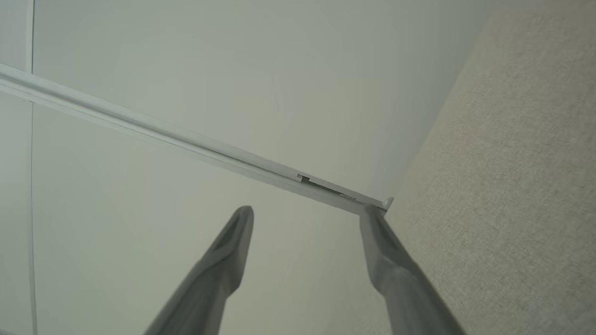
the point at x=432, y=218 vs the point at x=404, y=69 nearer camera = the point at x=432, y=218
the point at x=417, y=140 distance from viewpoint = 0.686 m
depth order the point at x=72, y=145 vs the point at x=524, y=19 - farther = the point at x=72, y=145
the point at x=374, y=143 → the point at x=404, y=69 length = 0.187 m
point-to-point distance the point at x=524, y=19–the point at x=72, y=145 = 0.959 m
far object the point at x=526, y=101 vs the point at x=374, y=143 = the point at x=374, y=143
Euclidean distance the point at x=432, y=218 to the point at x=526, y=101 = 0.137 m
